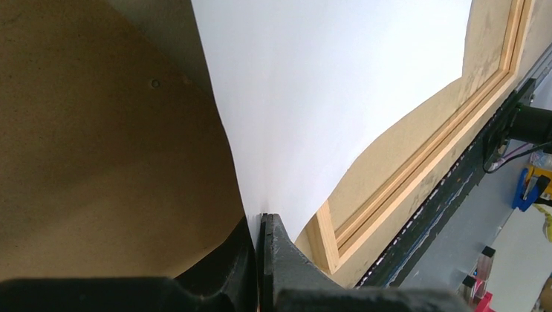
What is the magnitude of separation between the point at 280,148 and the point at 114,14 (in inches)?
4.57

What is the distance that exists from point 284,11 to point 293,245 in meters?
0.138

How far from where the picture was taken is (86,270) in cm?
16.2

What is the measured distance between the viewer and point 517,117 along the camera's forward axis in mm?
567

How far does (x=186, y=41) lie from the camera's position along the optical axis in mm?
158

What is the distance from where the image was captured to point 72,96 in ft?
0.438

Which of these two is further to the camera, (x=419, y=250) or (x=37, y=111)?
(x=419, y=250)

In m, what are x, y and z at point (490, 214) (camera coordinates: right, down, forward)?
(0.549, 0.149, 0.797)

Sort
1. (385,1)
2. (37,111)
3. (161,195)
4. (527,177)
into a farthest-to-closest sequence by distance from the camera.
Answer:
(527,177) > (385,1) > (161,195) > (37,111)

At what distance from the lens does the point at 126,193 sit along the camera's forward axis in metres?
0.162

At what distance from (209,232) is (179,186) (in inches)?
1.73

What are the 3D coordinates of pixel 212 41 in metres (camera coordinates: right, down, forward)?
(-0.032, -0.056, 0.160)

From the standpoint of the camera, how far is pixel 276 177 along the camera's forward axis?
0.209 m

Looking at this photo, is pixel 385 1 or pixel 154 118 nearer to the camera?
pixel 154 118

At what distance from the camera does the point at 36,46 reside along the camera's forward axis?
0.397 feet

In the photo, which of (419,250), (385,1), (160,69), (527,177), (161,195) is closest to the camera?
(160,69)

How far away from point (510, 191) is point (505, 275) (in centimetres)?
204.7

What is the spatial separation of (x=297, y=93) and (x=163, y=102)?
0.087 m

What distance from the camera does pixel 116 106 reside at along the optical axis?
14.6 cm

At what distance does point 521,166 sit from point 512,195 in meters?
0.109

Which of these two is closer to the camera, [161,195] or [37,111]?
[37,111]

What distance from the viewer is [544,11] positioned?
0.537 metres

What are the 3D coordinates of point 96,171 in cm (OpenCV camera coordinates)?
(-8.4, 0.8, 14.9)
